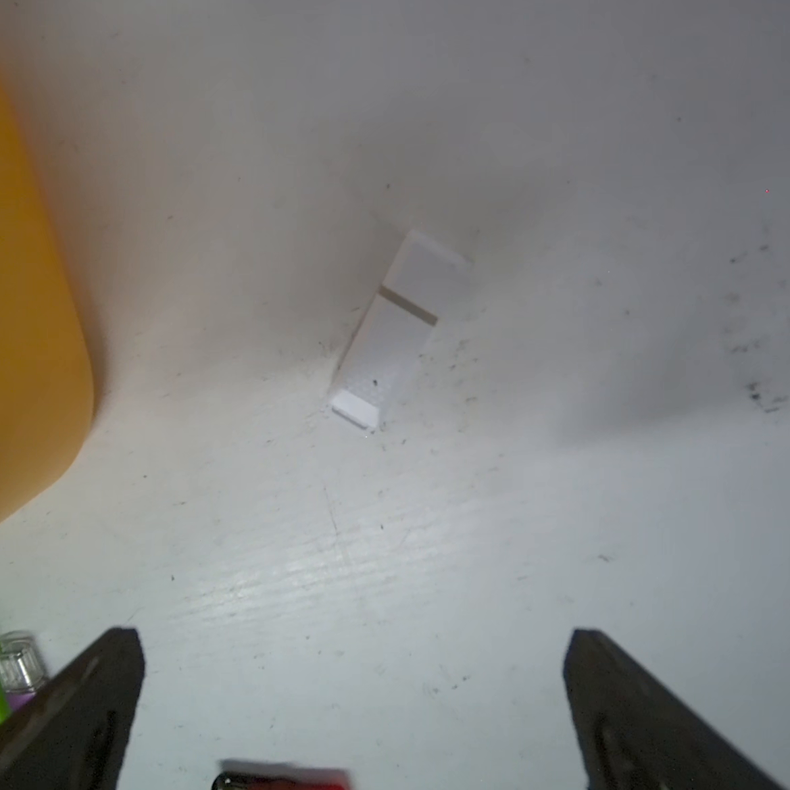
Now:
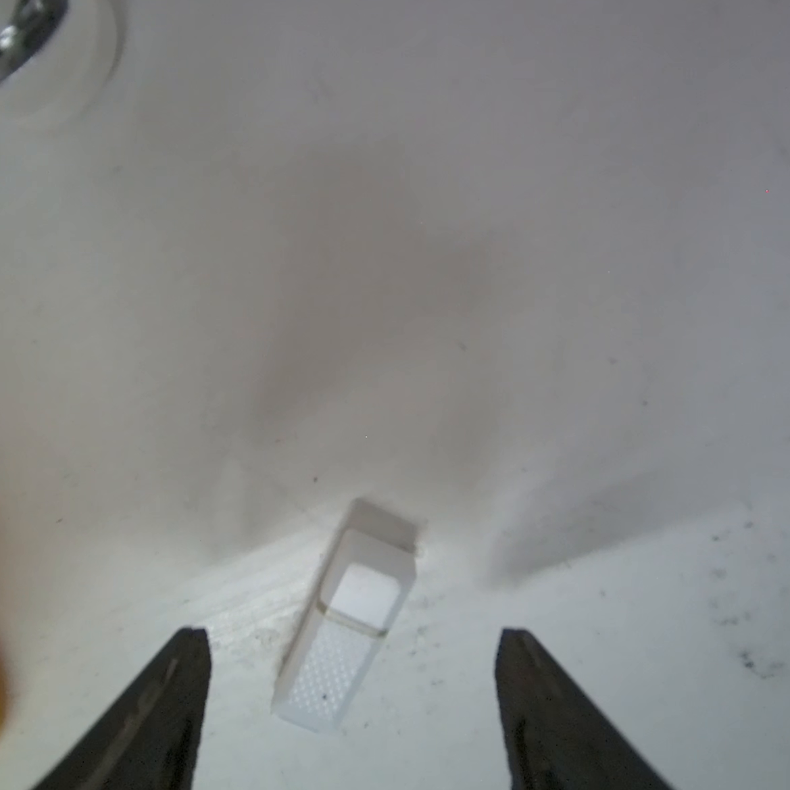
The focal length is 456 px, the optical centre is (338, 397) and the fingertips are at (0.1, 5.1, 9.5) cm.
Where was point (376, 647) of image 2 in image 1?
[424, 335]
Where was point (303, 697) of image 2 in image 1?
[356, 382]
